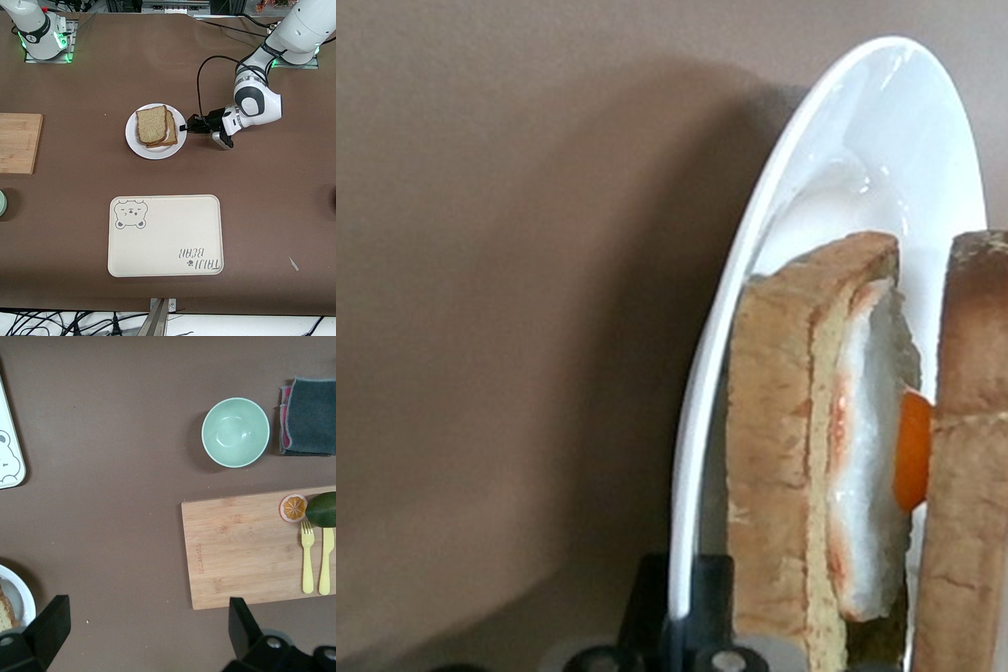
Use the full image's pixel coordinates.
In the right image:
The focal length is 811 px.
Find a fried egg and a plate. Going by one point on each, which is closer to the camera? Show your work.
Fried egg: at (873, 456), depth ≈ 19.0 cm
Plate: at (873, 141), depth ≈ 23.0 cm
Compare the depths: 19.0 < 23.0
Closer: fried egg
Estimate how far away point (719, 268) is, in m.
0.201
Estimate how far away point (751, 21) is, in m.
0.205
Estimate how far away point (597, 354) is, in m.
0.162
